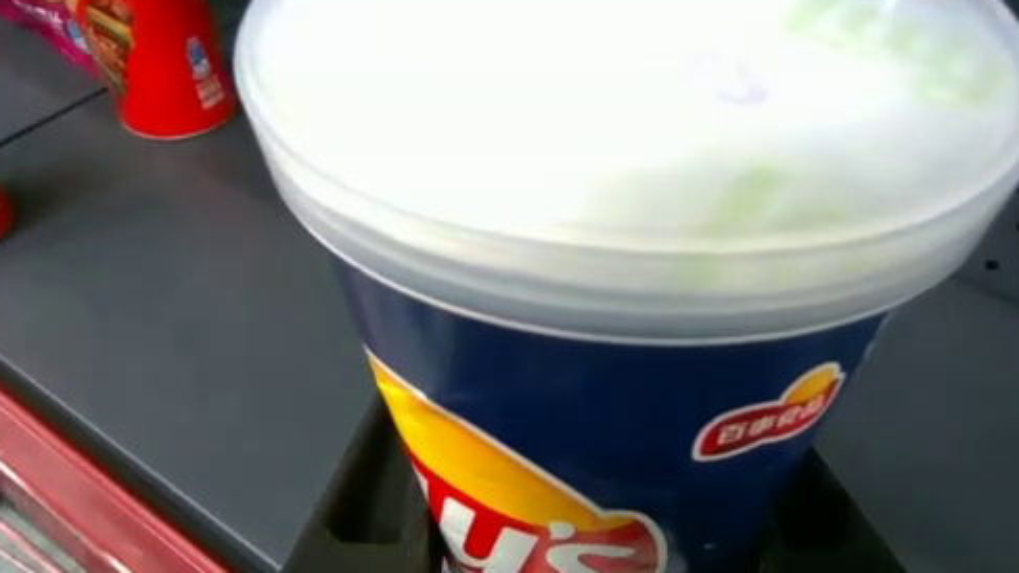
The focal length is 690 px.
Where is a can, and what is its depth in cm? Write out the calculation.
Location: (149, 26)
Endpoints: (100, 72), (217, 40)
Apparent size = sqrt((217 - 100)^2 + (72 - 40)^2) = 121 px
Physical size ≈ 6.0 cm
Depth = focal length * physical size / apparent size = 690 * 6.0 / 121 = 34.2 cm
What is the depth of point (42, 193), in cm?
34.9
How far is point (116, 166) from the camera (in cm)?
36.5
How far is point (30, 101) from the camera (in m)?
0.398
